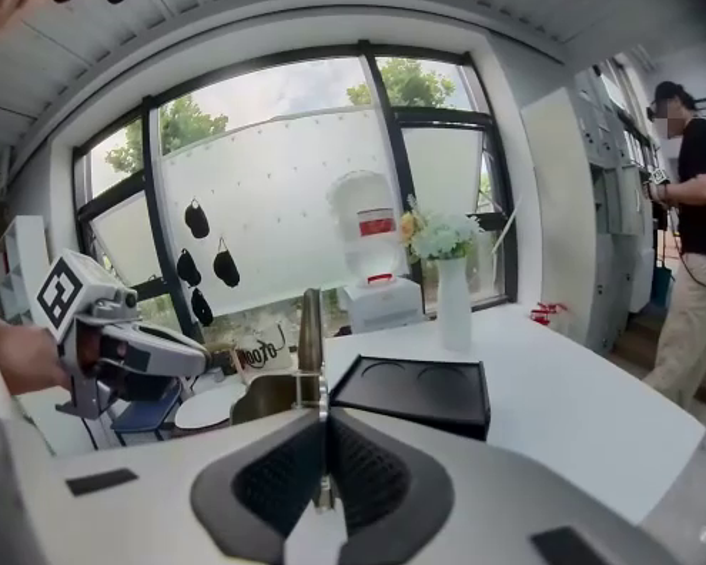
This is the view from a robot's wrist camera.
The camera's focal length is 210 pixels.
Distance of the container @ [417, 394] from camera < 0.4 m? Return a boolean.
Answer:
True
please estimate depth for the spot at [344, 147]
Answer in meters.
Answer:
Approximately 1.367 m
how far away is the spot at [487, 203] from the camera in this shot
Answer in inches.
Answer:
Approximately 69.3 in
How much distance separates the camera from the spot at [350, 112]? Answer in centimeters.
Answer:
Approximately 133.5 cm
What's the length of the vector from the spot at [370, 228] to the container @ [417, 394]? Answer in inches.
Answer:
Approximately 27.1 in
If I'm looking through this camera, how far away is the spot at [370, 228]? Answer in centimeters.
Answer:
Approximately 87.4 cm
